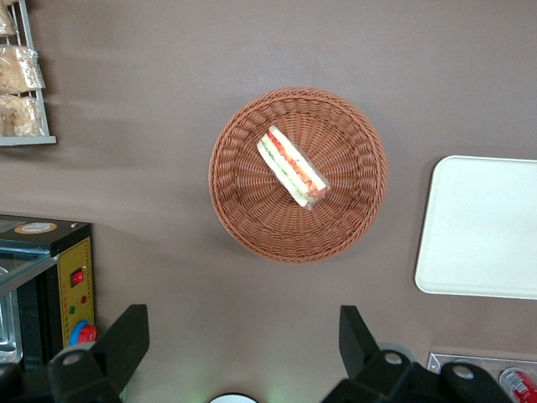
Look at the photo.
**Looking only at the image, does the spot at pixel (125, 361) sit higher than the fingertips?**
No.

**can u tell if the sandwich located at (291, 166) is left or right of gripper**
Right.

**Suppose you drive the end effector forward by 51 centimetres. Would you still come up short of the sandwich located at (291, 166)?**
No.

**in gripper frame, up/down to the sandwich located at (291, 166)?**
Up by 5.6 centimetres.

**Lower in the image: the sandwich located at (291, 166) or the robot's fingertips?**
The robot's fingertips.

